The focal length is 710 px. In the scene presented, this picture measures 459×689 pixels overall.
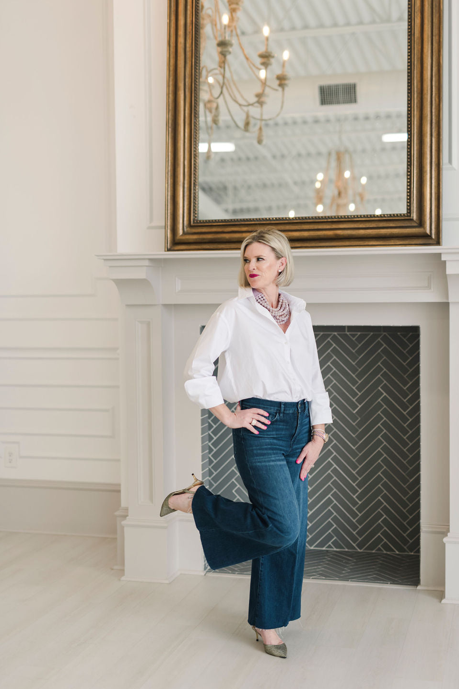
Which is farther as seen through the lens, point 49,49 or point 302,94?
point 49,49

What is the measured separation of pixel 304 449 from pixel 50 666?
45.9 inches

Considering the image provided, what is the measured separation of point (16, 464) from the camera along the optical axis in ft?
13.7

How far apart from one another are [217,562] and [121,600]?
0.74m

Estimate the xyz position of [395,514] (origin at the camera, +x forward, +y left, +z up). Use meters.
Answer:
(3.72, -0.87, -0.89)

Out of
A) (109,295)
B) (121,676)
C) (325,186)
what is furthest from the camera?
(109,295)

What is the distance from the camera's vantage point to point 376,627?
108 inches

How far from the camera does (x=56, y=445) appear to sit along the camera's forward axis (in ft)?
13.4

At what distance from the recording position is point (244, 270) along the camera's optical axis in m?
2.58

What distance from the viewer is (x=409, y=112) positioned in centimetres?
308

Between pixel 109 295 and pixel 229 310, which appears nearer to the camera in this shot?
pixel 229 310

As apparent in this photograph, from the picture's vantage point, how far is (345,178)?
3155 mm

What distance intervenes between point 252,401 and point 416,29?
179 centimetres

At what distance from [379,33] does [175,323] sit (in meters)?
1.59

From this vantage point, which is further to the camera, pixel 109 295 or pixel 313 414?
pixel 109 295

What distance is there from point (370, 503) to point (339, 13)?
2390 mm

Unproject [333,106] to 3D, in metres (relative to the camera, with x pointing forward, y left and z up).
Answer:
(3.16, -0.46, 1.06)

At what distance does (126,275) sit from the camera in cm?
323

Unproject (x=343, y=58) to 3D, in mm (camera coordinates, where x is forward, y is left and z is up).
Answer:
(3139, -504, 1263)

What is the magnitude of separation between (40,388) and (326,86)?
2.28 metres

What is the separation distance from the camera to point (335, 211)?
3176 millimetres

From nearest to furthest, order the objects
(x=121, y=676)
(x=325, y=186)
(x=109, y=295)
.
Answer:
(x=121, y=676) < (x=325, y=186) < (x=109, y=295)

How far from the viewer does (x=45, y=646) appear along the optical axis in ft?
8.58
